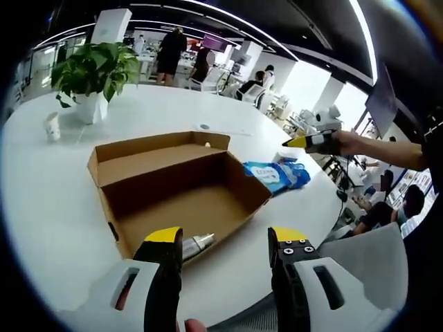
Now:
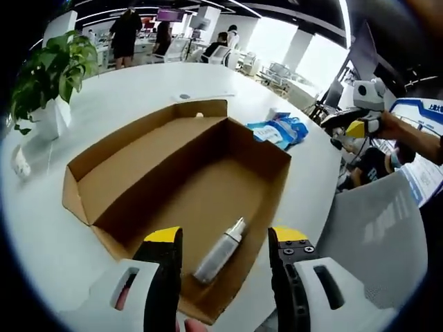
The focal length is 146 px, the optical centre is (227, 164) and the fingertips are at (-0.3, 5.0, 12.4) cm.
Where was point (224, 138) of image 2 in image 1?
[221, 168]
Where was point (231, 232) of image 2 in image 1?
[199, 240]
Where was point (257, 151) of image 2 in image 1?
[245, 184]
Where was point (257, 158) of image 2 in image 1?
[244, 190]
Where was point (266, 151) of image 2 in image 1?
[251, 186]
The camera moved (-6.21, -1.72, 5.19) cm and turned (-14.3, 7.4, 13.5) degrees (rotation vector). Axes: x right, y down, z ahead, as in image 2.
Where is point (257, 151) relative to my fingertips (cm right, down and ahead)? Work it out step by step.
Same point in image 1: (245, 184)
Lens distortion: small
With the camera's turn undone = (245, 184) rotated by (14.3, -7.4, -13.5) degrees = (226, 145)
Shift in x = 226 - 257 = -31 px
Pixels from centre = 226 - 227 = -1 px
Depth = (focal length * move right - pixels from centre * move ahead) / shift = (146 * (-6.21) - (-1) * 5.19) / (-31) = (-906.66 - (-5.19)) / (-31) = -901.47 / (-31) = 29.1 cm
Right of the camera ≈ 6.2 cm
Down from the camera ≈ -2.7 cm
From the fingertips = (right, down, depth) - fingertips = (6.2, -2.7, 29.1) - (-0.3, 5.0, 12.4) = (6.5, -7.7, 16.7) cm
Is that point where the fingertips would close? no
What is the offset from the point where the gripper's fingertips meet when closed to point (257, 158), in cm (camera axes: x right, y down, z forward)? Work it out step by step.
Same point in image 1: (244, 190)
Lens distortion: small
With the camera's turn undone = (244, 190) rotated by (14.3, -7.4, -13.5) degrees = (226, 151)
Shift in x = 226 - 257 = -31 px
Pixels from centre = 226 - 227 = -1 px
Depth = (focal length * move right - pixels from centre * move ahead) / shift = (146 * (-6.21) - (-1) * 5.19) / (-31) = (-906.66 - (-5.19)) / (-31) = -901.47 / (-31) = 29.1 cm
Right of the camera ≈ 6.2 cm
Down from the camera ≈ -1.3 cm
From the fingertips = (right, down, depth) - fingertips = (6.2, -1.3, 29.1) - (-0.3, 5.0, 12.4) = (6.5, -6.3, 16.7) cm
Is that point where the fingertips would close? no
